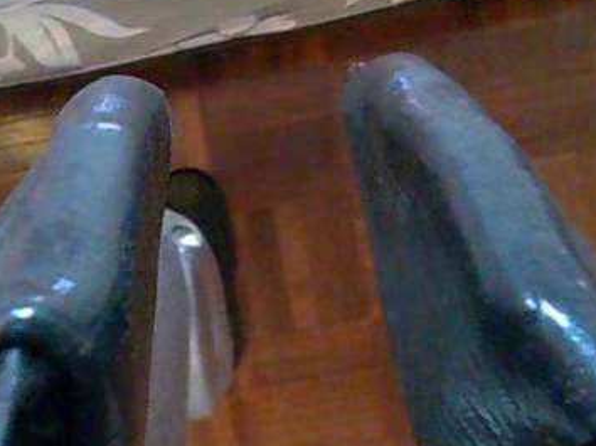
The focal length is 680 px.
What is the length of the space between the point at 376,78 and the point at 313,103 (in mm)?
581

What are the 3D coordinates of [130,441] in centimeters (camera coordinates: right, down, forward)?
(-1.7, 2.2, 6.7)

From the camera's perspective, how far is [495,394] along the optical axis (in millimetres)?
63

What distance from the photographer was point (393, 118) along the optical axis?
7.9cm

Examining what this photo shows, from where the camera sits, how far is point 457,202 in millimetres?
65

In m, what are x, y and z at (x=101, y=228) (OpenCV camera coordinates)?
(-0.018, 0.000, 0.061)

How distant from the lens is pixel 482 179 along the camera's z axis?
0.216 feet

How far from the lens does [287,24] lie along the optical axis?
507 mm

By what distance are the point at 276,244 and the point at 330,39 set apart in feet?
0.691

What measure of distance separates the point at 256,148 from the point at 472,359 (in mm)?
608

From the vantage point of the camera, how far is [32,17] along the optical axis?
378mm

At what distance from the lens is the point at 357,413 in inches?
28.37

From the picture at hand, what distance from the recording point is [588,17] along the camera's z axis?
2.197 ft

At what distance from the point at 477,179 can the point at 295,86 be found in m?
0.602

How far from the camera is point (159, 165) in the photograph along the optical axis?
0.080 metres

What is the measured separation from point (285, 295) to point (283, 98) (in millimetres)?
200

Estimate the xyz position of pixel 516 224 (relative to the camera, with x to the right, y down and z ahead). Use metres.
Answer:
(0.020, 0.000, 0.063)
